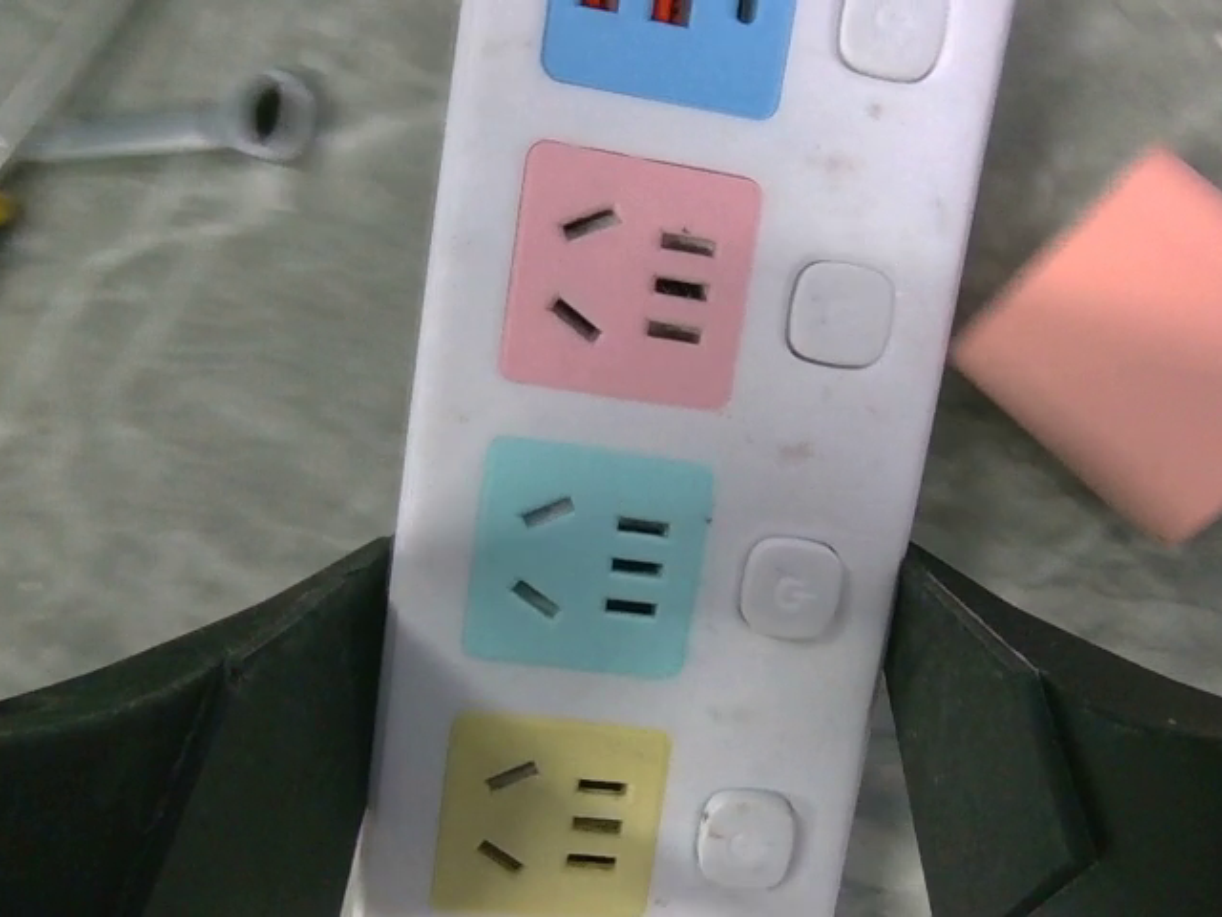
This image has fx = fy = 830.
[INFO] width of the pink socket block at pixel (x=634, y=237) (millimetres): 33
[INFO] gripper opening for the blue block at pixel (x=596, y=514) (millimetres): 34
